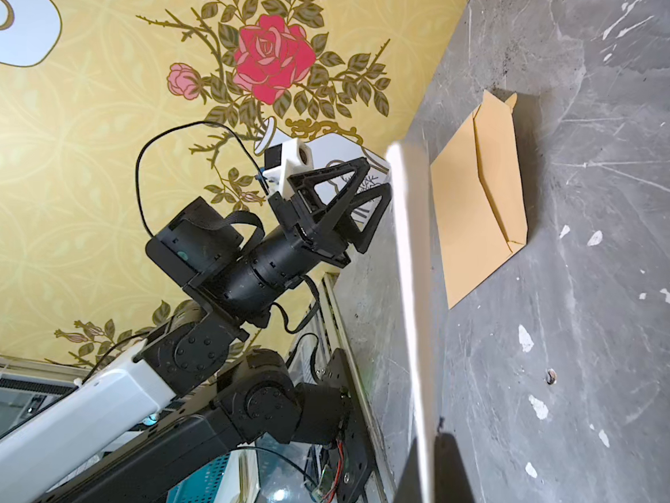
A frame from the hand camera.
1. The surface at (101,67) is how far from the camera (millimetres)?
Maybe 606 millimetres.
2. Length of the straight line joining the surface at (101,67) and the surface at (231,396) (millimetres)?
Estimated: 458 millimetres.
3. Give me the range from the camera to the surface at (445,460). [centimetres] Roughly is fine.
Around 8 centimetres.
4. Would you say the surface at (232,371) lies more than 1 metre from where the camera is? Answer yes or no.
No
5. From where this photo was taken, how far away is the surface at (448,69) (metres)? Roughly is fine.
Around 0.56 metres.
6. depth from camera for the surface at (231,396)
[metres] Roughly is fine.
The camera is 0.44 metres from the surface at (231,396).
